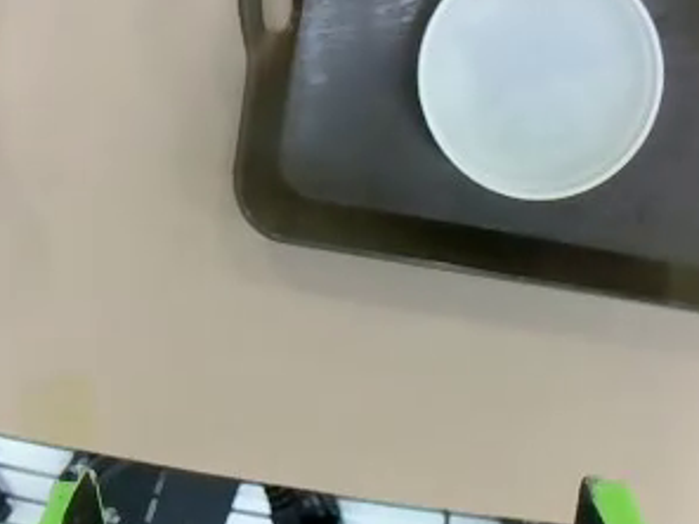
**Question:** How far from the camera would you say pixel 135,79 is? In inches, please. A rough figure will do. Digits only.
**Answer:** 17

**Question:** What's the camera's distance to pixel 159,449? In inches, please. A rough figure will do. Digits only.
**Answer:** 19

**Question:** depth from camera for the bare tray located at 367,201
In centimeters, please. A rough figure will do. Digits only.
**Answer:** 45

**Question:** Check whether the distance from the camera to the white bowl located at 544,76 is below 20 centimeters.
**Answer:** Nope.

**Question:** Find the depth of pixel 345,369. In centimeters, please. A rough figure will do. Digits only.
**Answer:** 48

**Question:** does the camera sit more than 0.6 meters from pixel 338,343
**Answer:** Nope.

